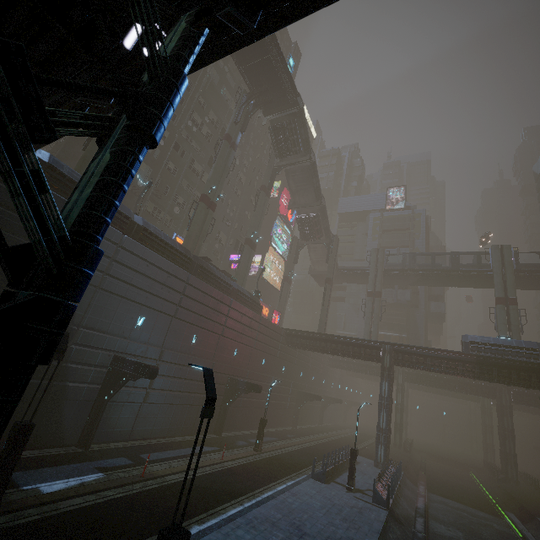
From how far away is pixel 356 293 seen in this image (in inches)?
2483

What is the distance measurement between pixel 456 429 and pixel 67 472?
85.4m

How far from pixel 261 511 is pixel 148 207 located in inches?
1192

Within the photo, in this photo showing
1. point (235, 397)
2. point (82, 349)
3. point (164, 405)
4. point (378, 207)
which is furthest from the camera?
point (378, 207)

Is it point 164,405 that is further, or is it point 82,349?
point 164,405

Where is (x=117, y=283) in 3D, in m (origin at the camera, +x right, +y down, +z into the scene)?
(-9.38, 0.86, 16.62)

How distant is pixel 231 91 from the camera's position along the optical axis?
43688 mm

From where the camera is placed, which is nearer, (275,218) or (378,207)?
(275,218)

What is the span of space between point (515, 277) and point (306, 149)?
34660 mm

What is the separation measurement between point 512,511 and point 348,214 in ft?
201

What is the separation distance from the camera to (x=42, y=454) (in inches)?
512

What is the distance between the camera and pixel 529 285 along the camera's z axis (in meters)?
39.3

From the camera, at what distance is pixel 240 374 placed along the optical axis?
27.8 m

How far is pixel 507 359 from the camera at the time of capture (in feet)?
80.2

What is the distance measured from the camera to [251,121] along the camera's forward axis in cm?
4812

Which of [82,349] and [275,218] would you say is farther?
[275,218]

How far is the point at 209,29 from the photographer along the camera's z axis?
4.43 metres

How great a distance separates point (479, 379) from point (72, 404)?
33.8m

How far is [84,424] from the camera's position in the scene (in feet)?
49.2

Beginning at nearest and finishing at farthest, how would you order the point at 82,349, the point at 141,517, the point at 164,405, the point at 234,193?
the point at 141,517, the point at 82,349, the point at 164,405, the point at 234,193

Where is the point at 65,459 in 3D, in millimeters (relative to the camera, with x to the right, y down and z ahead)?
(-9887, 9153, 13047)

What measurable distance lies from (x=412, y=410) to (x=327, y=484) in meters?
69.3

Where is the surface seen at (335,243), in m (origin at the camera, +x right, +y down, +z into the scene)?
(10.97, -4.46, 45.28)
